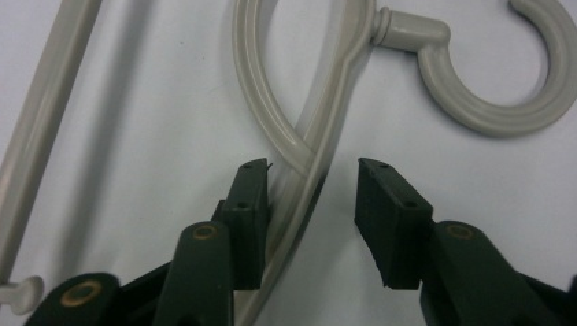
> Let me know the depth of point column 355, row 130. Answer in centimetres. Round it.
Point column 355, row 130 sits 12 centimetres from the camera.
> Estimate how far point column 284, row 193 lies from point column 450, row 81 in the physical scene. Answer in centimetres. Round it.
Between point column 450, row 81 and point column 284, row 193, the distance is 8 centimetres.
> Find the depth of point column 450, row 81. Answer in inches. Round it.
Measured from the camera, point column 450, row 81 is 5 inches away.
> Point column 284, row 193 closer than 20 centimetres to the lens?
Yes
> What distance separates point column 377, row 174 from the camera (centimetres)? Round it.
Measured from the camera, point column 377, row 174 is 8 centimetres away.
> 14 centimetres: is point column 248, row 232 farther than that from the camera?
No
